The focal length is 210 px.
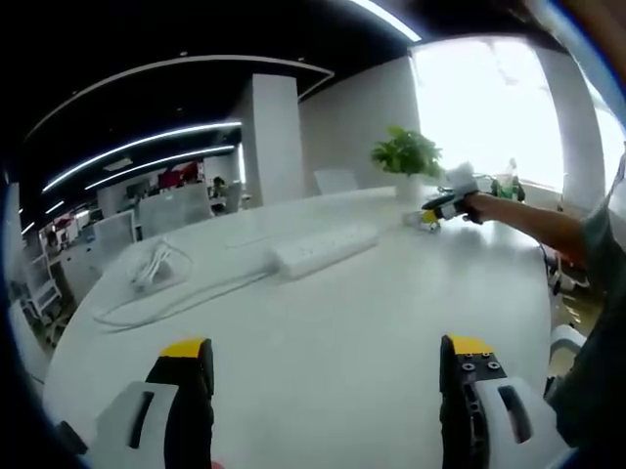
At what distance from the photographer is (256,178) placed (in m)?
2.63

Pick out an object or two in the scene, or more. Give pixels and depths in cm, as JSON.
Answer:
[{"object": "power strip", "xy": [323, 252], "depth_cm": 30.5}]

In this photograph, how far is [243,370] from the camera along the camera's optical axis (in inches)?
5.13

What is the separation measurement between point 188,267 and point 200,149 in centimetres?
433.5

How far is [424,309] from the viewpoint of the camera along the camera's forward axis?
0.607ft

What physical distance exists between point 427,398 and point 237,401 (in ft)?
0.43

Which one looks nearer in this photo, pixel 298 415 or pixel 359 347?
pixel 298 415

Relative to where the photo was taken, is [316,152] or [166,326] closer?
[166,326]

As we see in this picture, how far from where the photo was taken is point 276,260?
0.30m

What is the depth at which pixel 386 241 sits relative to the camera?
35.7 cm

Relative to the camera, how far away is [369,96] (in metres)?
2.24

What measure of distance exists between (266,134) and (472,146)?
251.0 centimetres

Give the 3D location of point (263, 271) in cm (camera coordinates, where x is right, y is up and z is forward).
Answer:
(-8.1, -4.3, 28.4)

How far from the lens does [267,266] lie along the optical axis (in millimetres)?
298

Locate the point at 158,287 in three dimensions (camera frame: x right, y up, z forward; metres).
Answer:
(-0.245, -0.071, 0.236)

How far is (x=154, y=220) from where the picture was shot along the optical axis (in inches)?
35.76

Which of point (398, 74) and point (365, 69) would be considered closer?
point (398, 74)

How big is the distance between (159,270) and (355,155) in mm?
2852
